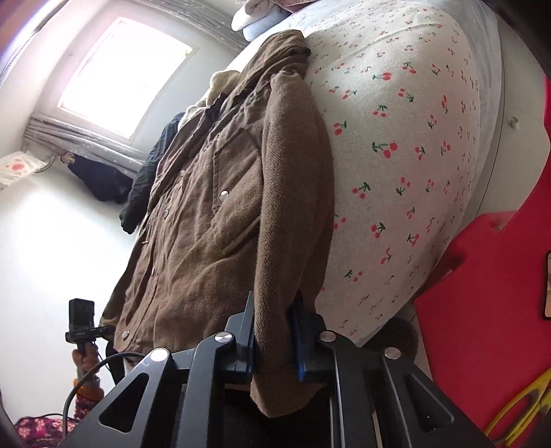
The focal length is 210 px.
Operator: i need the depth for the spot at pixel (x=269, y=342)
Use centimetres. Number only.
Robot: 8.1
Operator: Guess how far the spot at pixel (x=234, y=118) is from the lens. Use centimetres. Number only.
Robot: 24.4
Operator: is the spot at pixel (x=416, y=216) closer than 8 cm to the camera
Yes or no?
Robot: no
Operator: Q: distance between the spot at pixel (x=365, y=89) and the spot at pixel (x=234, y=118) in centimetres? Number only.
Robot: 17.3
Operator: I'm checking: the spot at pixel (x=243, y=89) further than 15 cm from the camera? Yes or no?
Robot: yes
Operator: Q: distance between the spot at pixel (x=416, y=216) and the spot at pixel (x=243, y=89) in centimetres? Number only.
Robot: 30.6
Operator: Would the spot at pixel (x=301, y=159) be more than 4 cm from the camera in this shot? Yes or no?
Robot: yes
